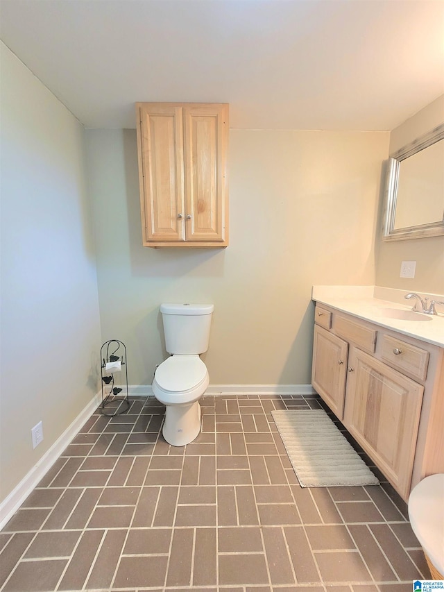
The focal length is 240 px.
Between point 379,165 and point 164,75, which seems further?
point 379,165

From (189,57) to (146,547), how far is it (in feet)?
7.58

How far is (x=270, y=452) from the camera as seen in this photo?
59.0 inches

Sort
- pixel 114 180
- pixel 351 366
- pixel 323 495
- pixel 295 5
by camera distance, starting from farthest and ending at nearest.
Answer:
pixel 114 180, pixel 351 366, pixel 323 495, pixel 295 5

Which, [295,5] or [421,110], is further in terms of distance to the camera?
[421,110]

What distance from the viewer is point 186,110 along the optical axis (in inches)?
61.8

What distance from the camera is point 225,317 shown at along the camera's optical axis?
2053 millimetres

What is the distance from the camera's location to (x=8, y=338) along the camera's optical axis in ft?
3.74

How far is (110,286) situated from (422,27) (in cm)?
235

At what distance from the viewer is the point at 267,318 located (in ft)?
6.79

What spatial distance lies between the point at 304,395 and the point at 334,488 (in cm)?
89

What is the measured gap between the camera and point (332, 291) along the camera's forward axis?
204 cm

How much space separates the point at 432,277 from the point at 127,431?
2.31m

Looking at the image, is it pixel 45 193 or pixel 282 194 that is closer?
pixel 45 193

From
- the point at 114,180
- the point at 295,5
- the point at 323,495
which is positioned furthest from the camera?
the point at 114,180

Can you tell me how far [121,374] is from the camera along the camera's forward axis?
6.88 feet

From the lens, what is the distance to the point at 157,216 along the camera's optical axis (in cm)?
167

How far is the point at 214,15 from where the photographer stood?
1005mm

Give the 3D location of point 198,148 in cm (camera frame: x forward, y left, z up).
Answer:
(161, 16, 100)

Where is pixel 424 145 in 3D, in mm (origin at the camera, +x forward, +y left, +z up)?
(1575, -1353, 1003)

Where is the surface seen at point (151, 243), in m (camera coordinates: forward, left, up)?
(1.71, 0.51, 0.38)

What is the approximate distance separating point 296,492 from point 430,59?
2.35 metres

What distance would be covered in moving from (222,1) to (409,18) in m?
0.81
